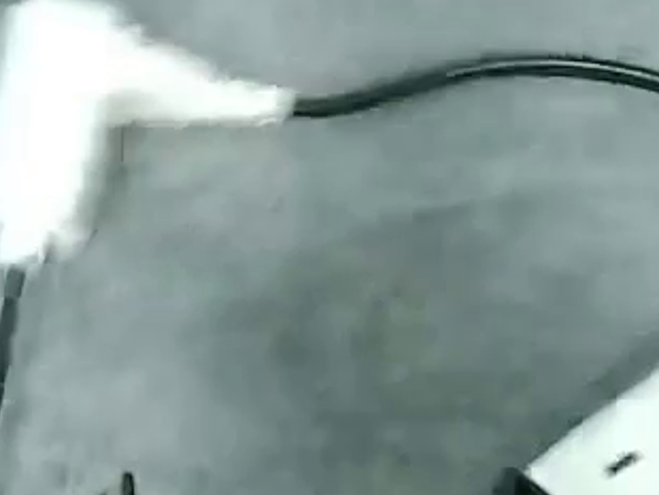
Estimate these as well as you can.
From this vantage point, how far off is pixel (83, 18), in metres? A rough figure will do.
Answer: 0.20
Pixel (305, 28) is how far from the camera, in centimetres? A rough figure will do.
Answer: 23
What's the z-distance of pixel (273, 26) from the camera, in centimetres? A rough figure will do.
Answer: 23
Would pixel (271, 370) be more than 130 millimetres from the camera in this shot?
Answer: yes
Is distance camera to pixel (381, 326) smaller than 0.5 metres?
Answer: yes
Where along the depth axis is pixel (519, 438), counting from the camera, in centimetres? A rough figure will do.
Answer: 20
